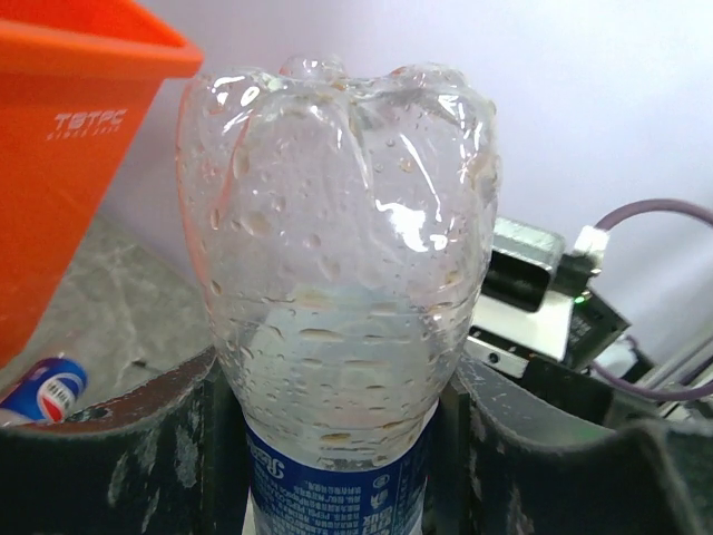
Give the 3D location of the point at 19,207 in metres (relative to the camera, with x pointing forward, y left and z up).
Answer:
(0.350, 0.245, 0.043)

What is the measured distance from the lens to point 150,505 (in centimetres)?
6.3

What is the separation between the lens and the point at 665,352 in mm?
719

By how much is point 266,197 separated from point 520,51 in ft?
2.25

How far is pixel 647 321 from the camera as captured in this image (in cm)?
73.2

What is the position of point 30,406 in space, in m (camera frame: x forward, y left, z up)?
(0.429, 0.291, -0.124)

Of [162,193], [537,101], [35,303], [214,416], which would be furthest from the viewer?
[162,193]

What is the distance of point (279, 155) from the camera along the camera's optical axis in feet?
0.25

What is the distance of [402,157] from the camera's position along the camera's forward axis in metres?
0.08

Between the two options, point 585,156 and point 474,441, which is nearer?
point 474,441

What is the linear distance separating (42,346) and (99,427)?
59.0cm

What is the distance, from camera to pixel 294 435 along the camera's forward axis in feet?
0.30

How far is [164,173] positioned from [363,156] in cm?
81.5

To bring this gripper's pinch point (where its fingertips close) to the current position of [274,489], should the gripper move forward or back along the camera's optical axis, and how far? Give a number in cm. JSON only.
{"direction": "back", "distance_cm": 4.9}

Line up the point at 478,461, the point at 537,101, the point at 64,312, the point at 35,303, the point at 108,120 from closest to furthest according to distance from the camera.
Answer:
the point at 478,461, the point at 108,120, the point at 35,303, the point at 64,312, the point at 537,101

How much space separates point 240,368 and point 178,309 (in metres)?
0.70

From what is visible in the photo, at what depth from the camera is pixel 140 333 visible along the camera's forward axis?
0.65 metres

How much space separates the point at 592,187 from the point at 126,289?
0.70 metres

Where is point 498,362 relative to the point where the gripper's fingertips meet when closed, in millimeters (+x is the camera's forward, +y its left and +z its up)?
(97, -77, -31)

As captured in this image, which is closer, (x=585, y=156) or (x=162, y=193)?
(x=585, y=156)

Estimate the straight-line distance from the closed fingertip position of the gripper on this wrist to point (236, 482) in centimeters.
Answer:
5.8

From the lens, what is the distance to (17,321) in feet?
1.54

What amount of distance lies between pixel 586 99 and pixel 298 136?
2.296ft

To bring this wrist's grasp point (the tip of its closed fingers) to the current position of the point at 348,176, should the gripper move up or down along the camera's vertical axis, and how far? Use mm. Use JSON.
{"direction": "up", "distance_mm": 33}

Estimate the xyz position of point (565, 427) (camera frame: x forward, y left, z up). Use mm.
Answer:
(68, -30, -23)

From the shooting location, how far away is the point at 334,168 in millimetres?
76

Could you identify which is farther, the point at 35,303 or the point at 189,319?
the point at 189,319
